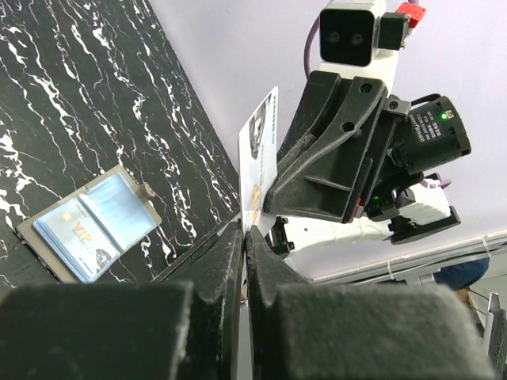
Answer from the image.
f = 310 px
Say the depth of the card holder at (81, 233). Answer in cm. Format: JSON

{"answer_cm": 37.3}

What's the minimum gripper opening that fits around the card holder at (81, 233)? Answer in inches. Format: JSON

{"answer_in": 3.9}

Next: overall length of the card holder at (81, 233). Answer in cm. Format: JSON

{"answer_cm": 15.6}

